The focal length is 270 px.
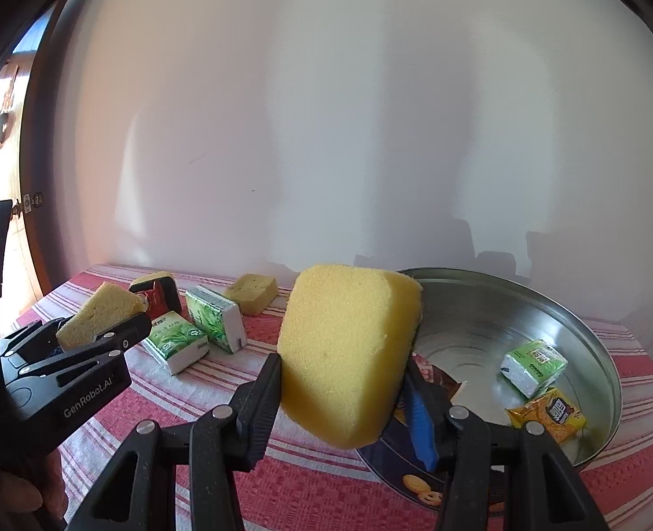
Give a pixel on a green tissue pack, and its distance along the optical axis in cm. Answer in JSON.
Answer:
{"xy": [533, 368], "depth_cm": 18.3}

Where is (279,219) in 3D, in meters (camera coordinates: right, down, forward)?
(-0.066, -0.065, 0.378)

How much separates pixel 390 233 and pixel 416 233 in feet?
0.114

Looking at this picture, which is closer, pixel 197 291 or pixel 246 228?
pixel 197 291

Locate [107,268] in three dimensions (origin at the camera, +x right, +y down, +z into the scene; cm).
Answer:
(-49.2, -0.9, 46.7)

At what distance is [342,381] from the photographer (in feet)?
0.301

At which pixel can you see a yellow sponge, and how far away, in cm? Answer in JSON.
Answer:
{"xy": [348, 352], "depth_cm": 9.4}

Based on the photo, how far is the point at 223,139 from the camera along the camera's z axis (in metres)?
0.350

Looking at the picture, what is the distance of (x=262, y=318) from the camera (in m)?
0.318

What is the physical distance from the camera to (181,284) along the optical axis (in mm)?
397

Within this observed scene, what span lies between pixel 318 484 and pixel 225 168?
392mm

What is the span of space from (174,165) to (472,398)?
1.679ft

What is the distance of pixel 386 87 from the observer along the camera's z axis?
0.920ft

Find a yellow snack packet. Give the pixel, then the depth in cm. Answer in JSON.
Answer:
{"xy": [546, 414], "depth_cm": 13.5}

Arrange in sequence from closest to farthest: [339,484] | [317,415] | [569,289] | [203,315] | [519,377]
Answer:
1. [317,415]
2. [339,484]
3. [519,377]
4. [203,315]
5. [569,289]

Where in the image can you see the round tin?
[599,352]

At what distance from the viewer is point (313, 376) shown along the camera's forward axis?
98mm

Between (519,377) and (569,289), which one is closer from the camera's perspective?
(519,377)

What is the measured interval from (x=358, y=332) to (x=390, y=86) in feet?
1.035

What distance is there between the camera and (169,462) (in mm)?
59

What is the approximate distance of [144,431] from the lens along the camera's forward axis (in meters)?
0.059
